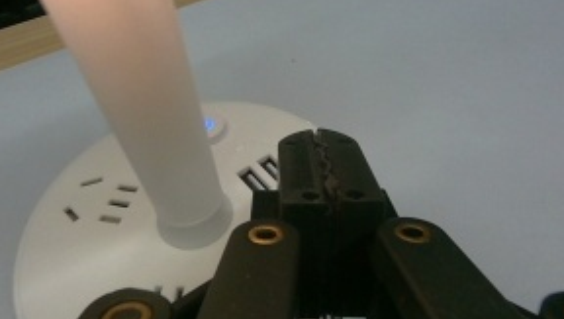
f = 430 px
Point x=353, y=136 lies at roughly 198 mm from the camera.
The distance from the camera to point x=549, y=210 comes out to 166 mm.
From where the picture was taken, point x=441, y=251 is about 67 mm away.
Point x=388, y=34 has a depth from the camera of 250 mm.
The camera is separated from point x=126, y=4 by 74 mm.
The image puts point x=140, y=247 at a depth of 131 mm.
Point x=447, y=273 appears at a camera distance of 62 mm.
